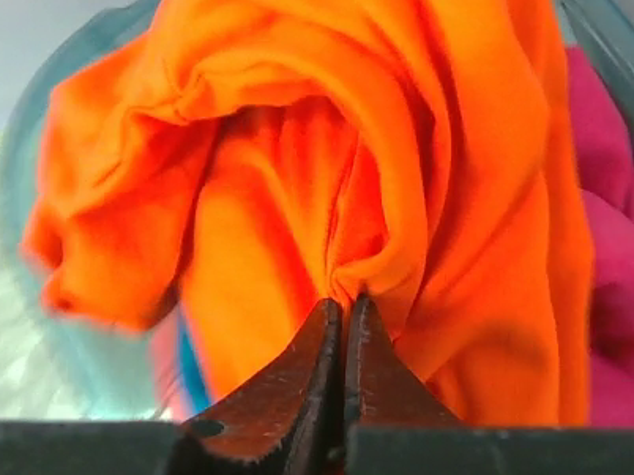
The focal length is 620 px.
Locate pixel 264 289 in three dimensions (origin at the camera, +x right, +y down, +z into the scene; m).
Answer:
(-0.013, 0.013, 0.159)

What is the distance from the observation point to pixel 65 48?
0.857 feet

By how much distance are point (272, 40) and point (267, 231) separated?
47 mm

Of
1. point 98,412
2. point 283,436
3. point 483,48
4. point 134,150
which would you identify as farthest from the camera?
point 98,412

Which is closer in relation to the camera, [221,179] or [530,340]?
[530,340]

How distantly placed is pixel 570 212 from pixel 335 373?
8.8 centimetres

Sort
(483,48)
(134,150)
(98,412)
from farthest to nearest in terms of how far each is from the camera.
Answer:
(98,412)
(134,150)
(483,48)

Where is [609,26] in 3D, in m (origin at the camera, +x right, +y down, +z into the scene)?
(0.113, -0.082, 0.229)

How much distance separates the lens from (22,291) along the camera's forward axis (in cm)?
34.4

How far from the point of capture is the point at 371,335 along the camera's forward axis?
4.65 inches

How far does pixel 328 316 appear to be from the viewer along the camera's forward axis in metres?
0.132

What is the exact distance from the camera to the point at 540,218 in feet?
0.466

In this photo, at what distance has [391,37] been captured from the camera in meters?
0.139

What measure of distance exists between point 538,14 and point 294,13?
0.065 m

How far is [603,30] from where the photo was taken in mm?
229

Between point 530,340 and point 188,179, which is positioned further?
point 188,179

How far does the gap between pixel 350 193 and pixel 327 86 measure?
0.082 ft

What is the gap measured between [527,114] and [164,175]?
9.9 cm

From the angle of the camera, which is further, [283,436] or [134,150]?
[134,150]

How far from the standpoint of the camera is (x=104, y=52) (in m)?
0.259

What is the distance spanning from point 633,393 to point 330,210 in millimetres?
114

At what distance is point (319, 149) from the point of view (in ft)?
0.517

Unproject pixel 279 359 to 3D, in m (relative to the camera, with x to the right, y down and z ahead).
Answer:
(-0.006, 0.021, 0.107)
